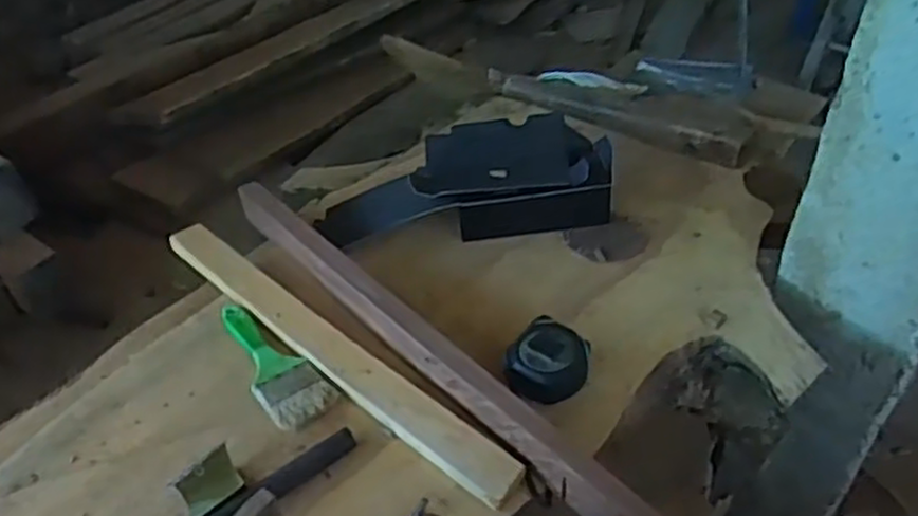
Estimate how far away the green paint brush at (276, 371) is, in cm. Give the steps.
Edges: (221, 308), (325, 412)
Physical size across the view ≈ 15.1 cm
Size in the image = √((325 - 221)² + (412 - 308)²) = 147 px
Focal length ≈ 800 px
Distance = focal length × physical size / size in the image = 800 × 15.1 / 147 = 82.2 cm
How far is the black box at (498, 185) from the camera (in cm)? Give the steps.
Edges: (410, 183), (612, 159)
Physical size across the view ≈ 25.0 cm
Size in the image = √((612 - 410)² + (183 - 159)²) = 203 px
Distance = focal length × physical size / size in the image = 800 × 25.0 / 203 = 98.5 cm
